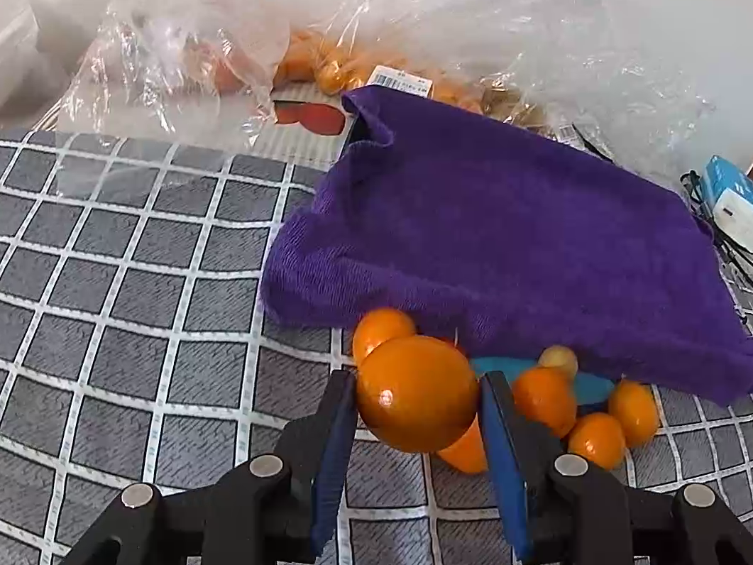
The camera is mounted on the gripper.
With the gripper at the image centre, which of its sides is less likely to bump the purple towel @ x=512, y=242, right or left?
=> left
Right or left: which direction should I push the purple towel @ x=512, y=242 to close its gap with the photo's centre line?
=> left
